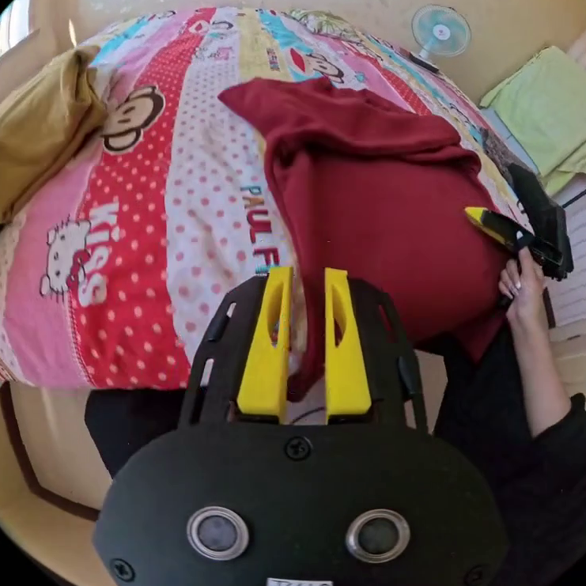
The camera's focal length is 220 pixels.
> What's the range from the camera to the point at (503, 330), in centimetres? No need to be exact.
about 32 centimetres
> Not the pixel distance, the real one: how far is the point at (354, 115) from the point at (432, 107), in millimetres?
about 502 millimetres
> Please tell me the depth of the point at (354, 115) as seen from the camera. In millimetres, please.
about 287 millimetres
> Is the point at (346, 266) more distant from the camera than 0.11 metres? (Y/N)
Y
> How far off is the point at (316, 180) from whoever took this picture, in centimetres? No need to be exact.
about 23 centimetres
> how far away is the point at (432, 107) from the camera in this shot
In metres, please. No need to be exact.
about 0.47 metres
